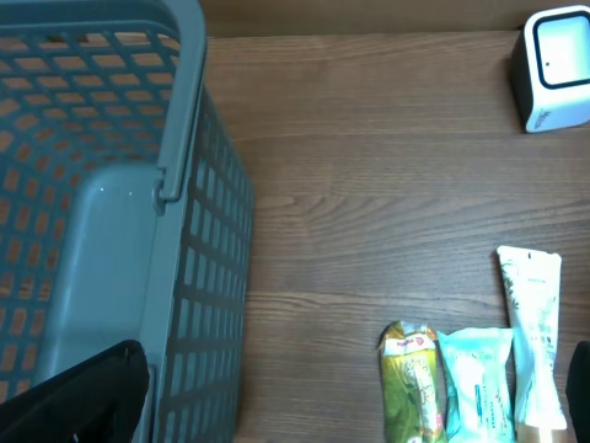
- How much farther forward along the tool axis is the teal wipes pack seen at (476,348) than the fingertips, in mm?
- Around 254 mm forward.
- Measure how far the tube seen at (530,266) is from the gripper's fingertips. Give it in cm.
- Roughly 41.3 cm.
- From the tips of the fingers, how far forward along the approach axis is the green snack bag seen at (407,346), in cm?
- Looks like 24.9 cm.
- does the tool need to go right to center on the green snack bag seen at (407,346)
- Yes
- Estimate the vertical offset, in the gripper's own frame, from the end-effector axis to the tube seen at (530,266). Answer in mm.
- The up/down offset of the tube seen at (530,266) from the tool axis, in the gripper's own frame, is 172 mm down.
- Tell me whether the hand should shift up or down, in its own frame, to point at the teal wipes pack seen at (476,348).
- In the tool frame, pointing straight at the teal wipes pack seen at (476,348) requires the gripper to move down.
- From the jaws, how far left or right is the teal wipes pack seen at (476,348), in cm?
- It comes to 13.4 cm right.
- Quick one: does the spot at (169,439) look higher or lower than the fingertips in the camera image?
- In the camera image, the spot at (169,439) appears lower than the fingertips.
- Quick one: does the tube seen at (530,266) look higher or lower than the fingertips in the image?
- The tube seen at (530,266) is higher in the image.
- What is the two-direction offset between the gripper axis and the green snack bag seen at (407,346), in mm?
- Move the gripper 59 mm right and 229 mm down.
